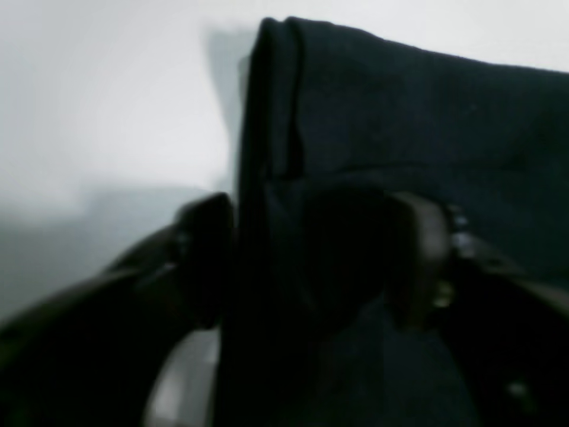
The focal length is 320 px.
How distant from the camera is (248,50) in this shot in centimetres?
14.2

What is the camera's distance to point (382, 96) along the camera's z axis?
12.3 cm

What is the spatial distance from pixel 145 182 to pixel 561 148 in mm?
176

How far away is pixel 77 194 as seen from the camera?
0.425ft

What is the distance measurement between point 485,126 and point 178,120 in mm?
128

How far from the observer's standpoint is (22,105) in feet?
0.435

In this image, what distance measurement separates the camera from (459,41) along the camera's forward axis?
0.152m

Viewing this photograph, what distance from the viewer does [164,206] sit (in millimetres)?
132

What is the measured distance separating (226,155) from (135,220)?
4.4 cm

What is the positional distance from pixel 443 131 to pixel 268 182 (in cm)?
7.5

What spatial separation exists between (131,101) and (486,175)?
0.150 metres

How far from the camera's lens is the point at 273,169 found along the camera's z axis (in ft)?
0.387

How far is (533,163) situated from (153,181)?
16.0 centimetres

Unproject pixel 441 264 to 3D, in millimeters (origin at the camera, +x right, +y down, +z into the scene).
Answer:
(40, 13, 77)

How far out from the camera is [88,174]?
0.131m

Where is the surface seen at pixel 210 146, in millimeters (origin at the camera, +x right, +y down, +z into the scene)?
(-30, -27, 135)

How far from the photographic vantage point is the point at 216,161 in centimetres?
13.3

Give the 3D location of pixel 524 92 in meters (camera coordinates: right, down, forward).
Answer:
(0.102, -0.052, 0.128)
